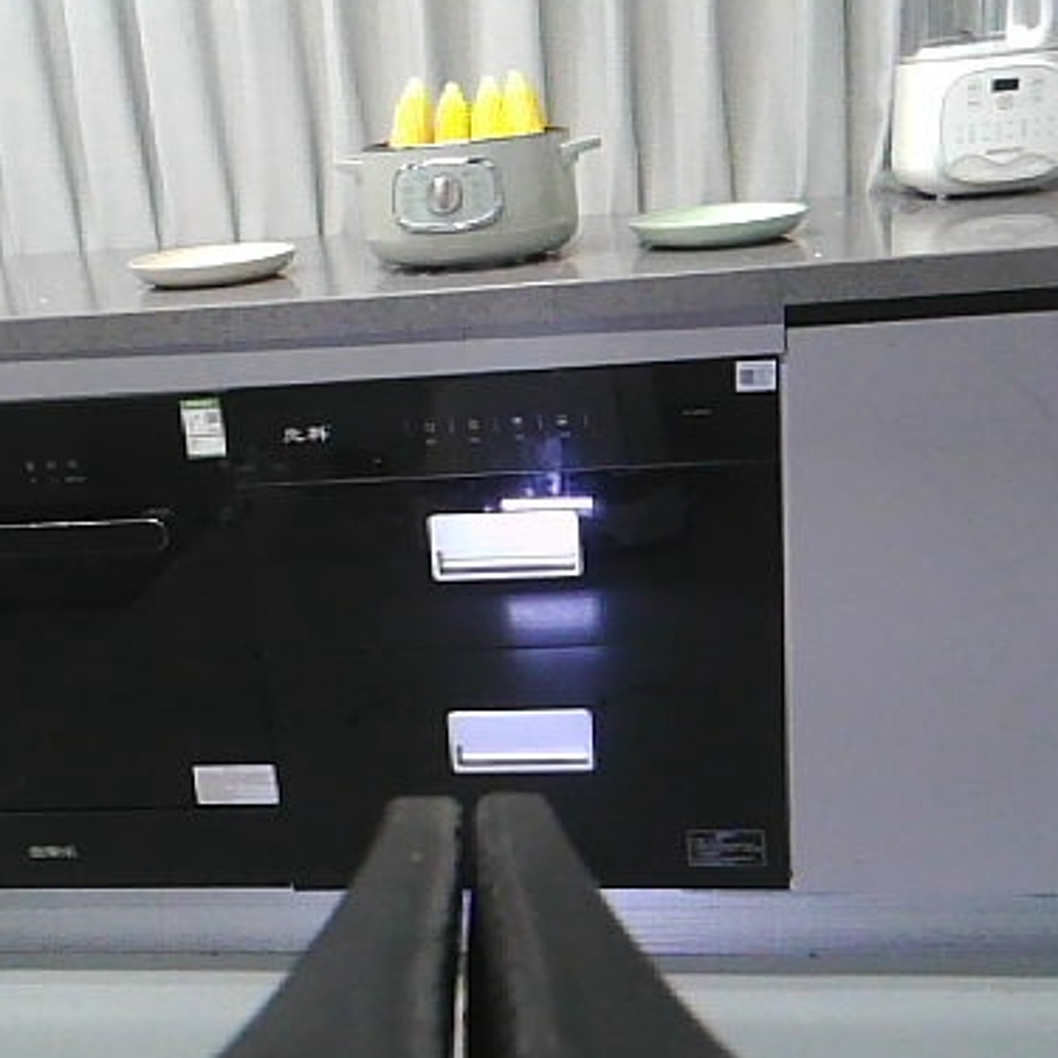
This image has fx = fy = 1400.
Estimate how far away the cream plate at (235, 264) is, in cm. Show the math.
Actual size ≈ 17.6 cm
Edges: (134, 273), (291, 260)
Size in the image = √((291 - 134)² + (273 - 260)²) = 158 px
Depth = focal length × actual size / size in the image = 1400 × 17.6 / 158 = 155.9 cm
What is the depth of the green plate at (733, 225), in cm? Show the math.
Actual size ≈ 18.0 cm
Edges: (633, 231), (802, 222)
Size in the image = √((802 - 633)² + (231 - 222)²) = 169 px
Depth = focal length × actual size / size in the image = 1400 × 18.0 / 169 = 149.1 cm
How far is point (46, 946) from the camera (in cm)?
177.5
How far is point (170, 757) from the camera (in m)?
1.647
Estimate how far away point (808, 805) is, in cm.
155.8
